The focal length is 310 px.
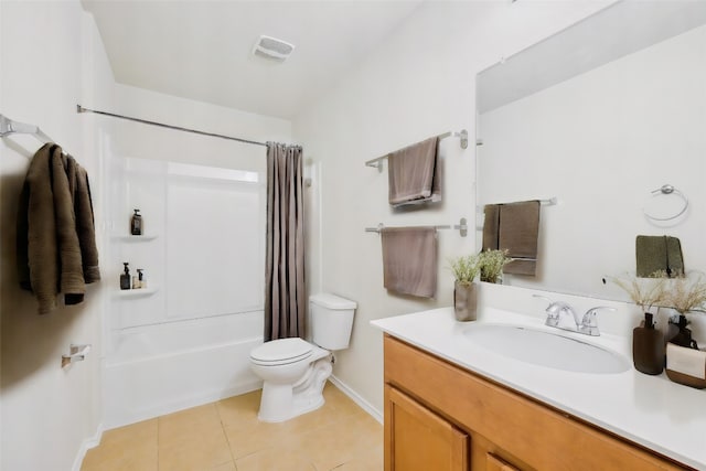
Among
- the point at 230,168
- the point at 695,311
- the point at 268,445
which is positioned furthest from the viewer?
the point at 230,168

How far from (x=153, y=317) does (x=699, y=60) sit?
3191 millimetres

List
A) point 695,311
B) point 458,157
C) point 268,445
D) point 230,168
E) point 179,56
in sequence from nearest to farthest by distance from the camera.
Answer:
1. point 695,311
2. point 458,157
3. point 268,445
4. point 179,56
5. point 230,168

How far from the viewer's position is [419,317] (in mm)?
1366

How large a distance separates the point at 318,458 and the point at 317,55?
2.53 m

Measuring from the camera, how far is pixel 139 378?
7.11 feet

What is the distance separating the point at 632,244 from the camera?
0.99 m

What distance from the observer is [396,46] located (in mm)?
1900

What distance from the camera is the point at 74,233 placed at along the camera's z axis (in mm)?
1133

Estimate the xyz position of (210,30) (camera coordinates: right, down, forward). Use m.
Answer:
(-0.88, -1.26, 1.89)

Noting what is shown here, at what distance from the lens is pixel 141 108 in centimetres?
255

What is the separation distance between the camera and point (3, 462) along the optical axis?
899 millimetres

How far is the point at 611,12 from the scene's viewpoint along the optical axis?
1.05 m

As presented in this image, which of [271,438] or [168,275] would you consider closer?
[271,438]

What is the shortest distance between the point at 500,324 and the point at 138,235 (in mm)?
2527

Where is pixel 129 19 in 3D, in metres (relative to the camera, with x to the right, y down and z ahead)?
(-1.30, -1.26, 1.79)

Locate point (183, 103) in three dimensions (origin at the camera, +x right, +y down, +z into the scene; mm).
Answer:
(-1497, -1170, 2717)

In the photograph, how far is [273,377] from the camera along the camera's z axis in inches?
78.3

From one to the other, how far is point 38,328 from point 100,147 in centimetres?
124

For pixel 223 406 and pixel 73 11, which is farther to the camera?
pixel 223 406

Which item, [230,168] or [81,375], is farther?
[230,168]

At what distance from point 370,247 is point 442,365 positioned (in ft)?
3.98

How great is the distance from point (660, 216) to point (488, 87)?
0.84 m
